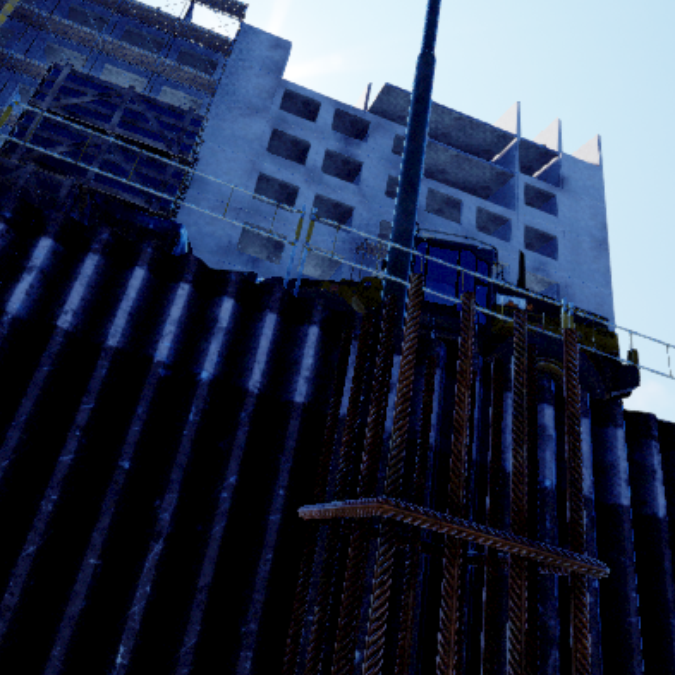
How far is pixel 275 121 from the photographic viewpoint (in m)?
36.8

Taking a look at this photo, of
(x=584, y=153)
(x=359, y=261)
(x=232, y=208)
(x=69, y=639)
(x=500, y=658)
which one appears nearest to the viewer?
(x=69, y=639)

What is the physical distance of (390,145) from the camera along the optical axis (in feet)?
131

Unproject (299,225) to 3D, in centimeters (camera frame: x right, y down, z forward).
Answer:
(-50, -146, 697)

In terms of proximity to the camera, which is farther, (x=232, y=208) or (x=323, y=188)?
(x=323, y=188)

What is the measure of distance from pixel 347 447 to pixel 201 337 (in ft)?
14.7

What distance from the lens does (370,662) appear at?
42.9 inches

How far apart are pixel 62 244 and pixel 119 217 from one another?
1.37 metres

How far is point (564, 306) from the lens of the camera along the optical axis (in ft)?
26.8

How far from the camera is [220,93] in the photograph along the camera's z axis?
35.7 metres

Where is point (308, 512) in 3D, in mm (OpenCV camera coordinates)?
(-86, 451, 1522)

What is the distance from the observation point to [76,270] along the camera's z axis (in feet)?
17.6

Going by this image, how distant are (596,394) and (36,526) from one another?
875 centimetres

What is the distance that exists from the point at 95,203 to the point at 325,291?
4.71 meters

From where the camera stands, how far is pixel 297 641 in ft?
4.80

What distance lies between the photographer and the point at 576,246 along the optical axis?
43584 millimetres

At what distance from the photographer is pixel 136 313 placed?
5.50m

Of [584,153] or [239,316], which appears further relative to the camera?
[584,153]

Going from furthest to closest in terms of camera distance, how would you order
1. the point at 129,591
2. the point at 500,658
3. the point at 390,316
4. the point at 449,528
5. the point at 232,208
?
the point at 232,208 > the point at 500,658 > the point at 129,591 > the point at 390,316 > the point at 449,528

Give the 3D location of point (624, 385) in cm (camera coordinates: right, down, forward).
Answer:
(502, 76, 1074)

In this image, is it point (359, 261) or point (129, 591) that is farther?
point (359, 261)

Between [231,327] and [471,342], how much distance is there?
469 cm

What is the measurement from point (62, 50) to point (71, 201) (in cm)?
3510
